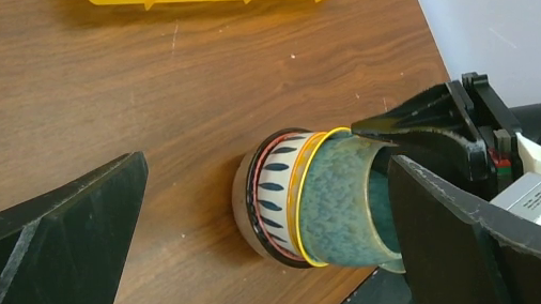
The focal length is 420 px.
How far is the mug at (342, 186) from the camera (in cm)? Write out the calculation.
True size ≈ 10.5 cm
Edge pixels: (336, 135), (353, 266)
Apparent size = √((353 − 336)² + (266 − 135)²) = 132 px
Distance from the camera = focal length × true size ÷ apparent size = 420 × 10.5 ÷ 132 = 33.4 cm
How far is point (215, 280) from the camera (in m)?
0.383
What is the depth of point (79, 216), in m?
0.100
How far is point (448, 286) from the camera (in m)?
0.094
